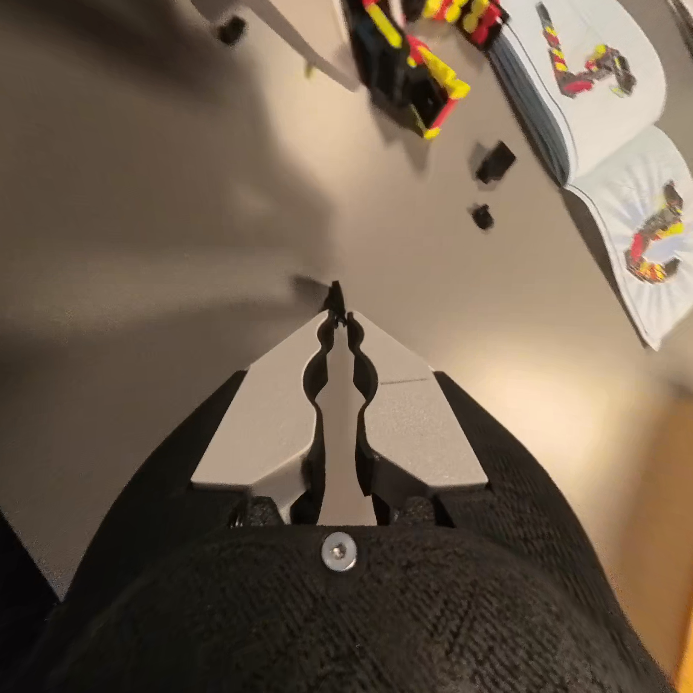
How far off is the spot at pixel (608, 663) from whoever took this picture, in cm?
4.1 centimetres.
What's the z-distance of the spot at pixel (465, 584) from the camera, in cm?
4.7 centimetres.
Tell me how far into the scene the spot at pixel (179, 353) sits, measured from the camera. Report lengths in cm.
14.2 centimetres.
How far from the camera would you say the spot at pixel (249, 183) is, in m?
0.150 metres.
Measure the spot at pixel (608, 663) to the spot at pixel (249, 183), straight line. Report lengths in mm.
184 millimetres.
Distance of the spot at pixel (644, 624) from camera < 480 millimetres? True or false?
True.
